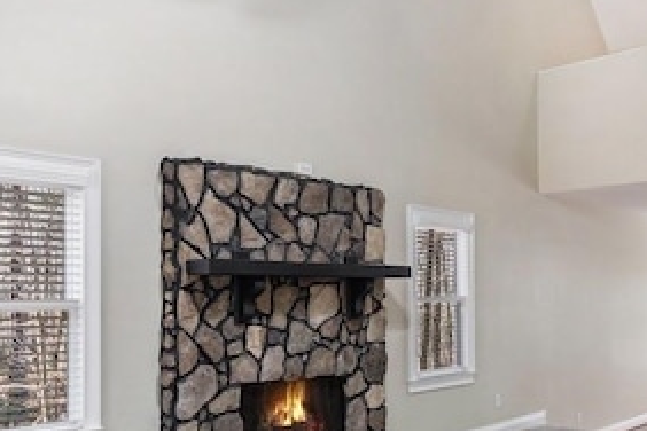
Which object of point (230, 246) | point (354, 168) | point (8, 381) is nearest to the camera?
point (8, 381)

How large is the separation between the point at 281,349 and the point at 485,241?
2.49 m

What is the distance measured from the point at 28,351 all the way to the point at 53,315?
22cm

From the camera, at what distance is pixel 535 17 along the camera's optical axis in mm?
7093

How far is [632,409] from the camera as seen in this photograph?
8171mm

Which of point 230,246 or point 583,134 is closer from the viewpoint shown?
point 230,246

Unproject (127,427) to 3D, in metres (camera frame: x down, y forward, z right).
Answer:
(1.19, 4.08, -1.07)

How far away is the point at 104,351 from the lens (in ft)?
13.2

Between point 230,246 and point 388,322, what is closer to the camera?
point 230,246

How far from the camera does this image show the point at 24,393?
379 centimetres

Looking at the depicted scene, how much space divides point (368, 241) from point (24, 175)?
2325 millimetres

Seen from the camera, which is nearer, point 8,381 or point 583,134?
point 8,381

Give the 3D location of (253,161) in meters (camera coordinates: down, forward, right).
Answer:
(-0.33, 4.77, -0.42)

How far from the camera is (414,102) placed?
19.3 ft

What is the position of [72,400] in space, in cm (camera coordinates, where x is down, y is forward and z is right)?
(99, 393, -130)

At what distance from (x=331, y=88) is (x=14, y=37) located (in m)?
2.12

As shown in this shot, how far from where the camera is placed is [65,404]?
3923mm

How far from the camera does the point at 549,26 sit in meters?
7.25

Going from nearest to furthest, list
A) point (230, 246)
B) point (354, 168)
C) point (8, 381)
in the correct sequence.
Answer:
point (8, 381) < point (230, 246) < point (354, 168)

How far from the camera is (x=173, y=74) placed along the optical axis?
4437mm

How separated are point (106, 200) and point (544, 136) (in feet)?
14.3

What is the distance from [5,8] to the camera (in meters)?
3.85

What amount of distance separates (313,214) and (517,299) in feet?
8.66
